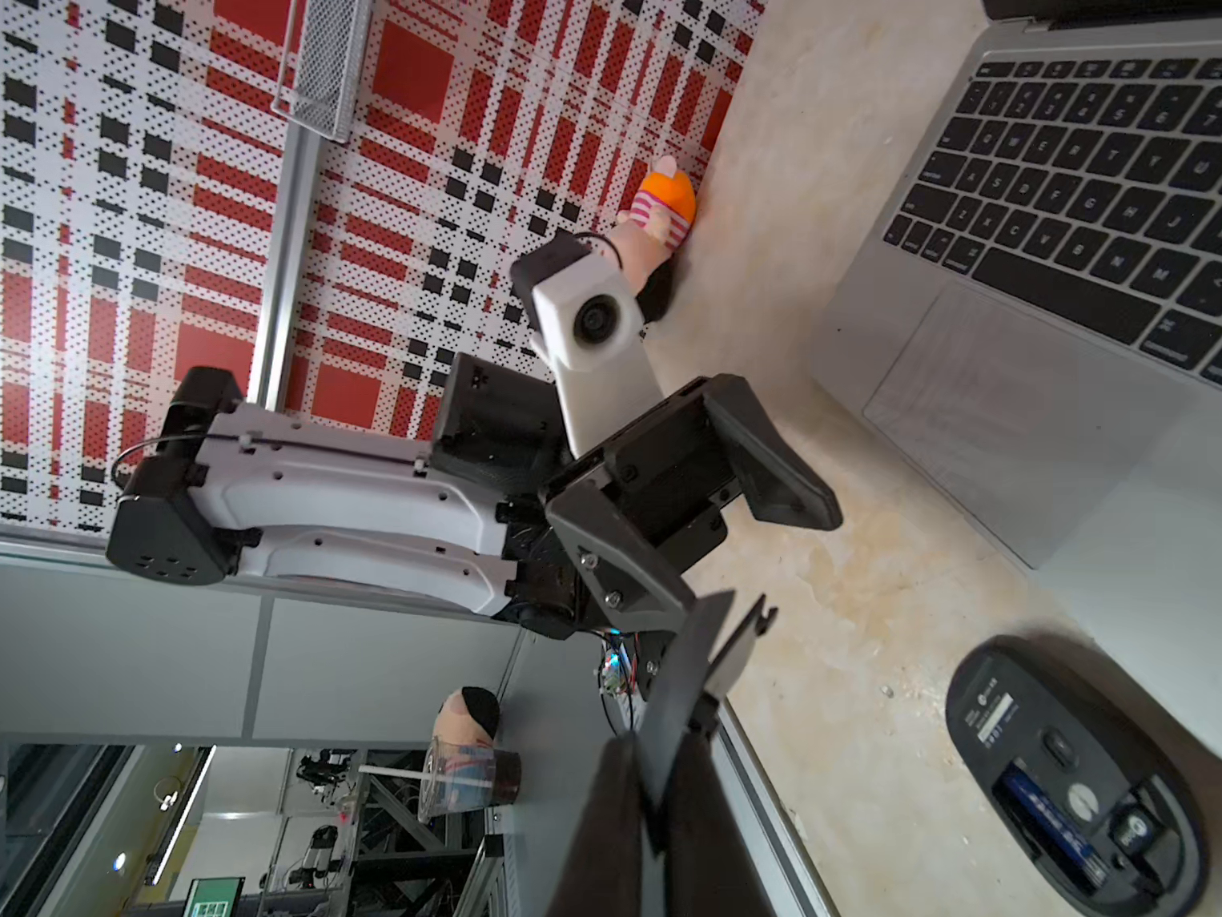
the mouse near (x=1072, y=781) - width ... 5.7 cm
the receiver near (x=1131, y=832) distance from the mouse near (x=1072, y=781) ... 1.8 cm
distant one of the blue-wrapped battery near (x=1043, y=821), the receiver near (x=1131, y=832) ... the blue-wrapped battery
